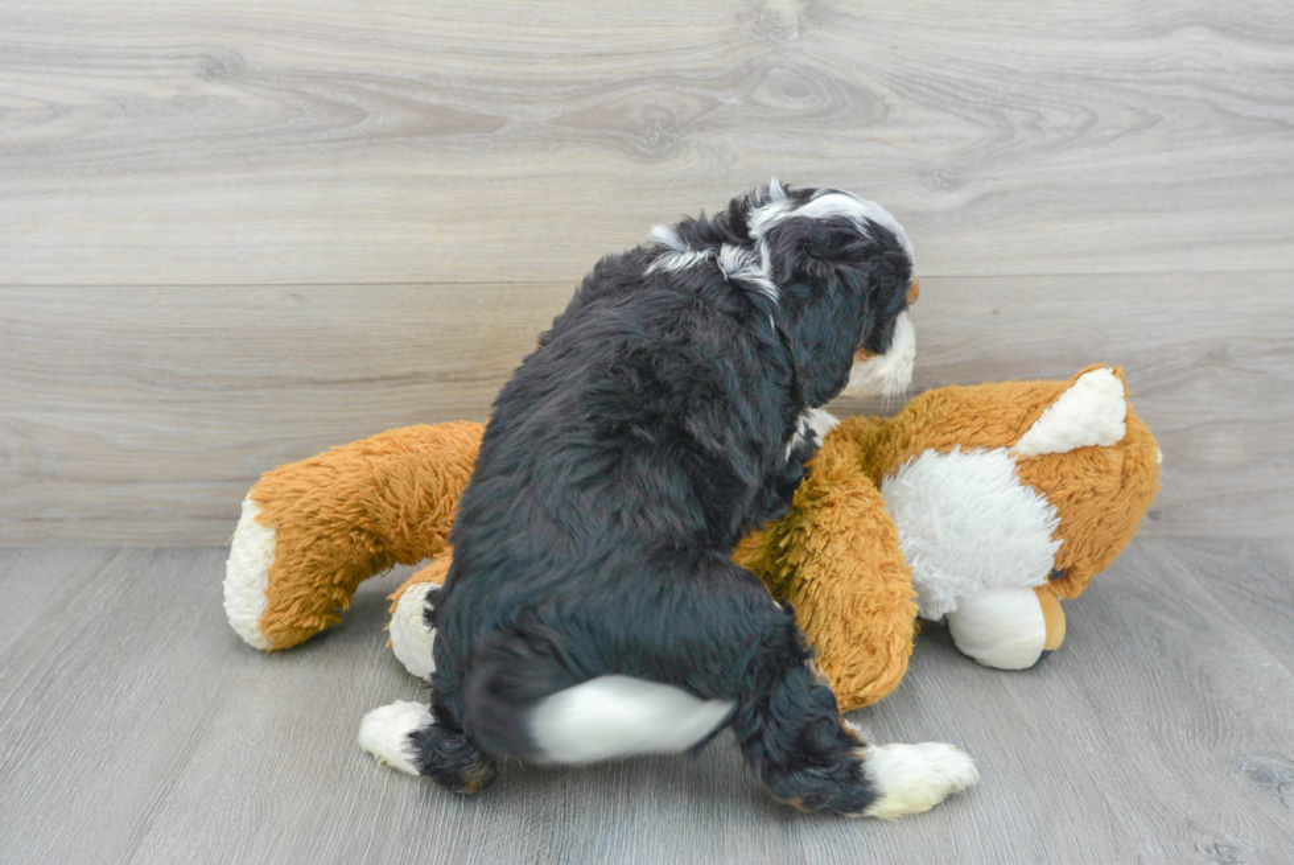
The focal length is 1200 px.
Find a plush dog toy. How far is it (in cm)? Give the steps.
Position in the image: (832, 557)
Edges: (231, 551), (1149, 505)
Span in pixels = √((1149 - 231)² + (551 - 505)²) = 919 px
Physical span ≈ 55.7 cm
Depth = focal length · physical span / span in pixels = 1200 · 55.7 / 919 = 72.7 cm
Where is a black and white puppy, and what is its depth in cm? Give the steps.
Position in the image: (667, 514)
Edges: (572, 762), (794, 192)
Span in pixels = √((794 - 572)² + (762 - 192)²) = 612 px
Physical span ≈ 30.8 cm
Depth = focal length · physical span / span in pixels = 1200 · 30.8 / 612 = 60.4 cm
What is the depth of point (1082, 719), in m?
0.702
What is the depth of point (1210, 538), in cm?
92.5
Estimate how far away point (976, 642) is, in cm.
75.1
